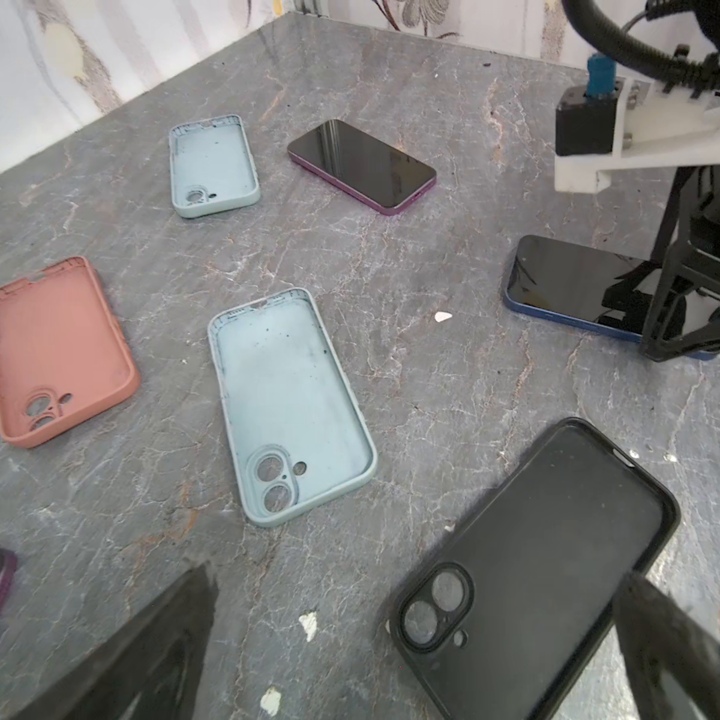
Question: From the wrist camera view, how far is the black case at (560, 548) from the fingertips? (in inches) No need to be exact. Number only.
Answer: 6

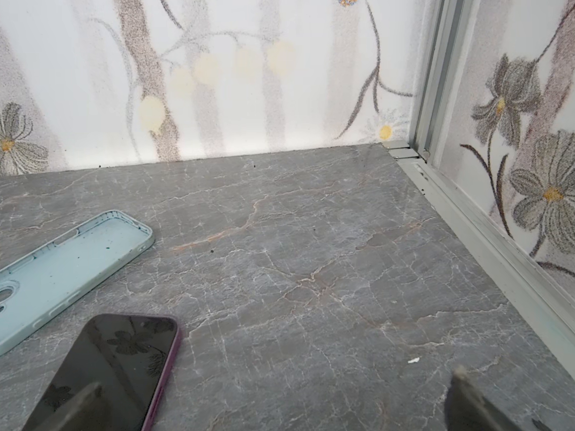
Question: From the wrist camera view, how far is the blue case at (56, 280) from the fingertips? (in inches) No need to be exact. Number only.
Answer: 11

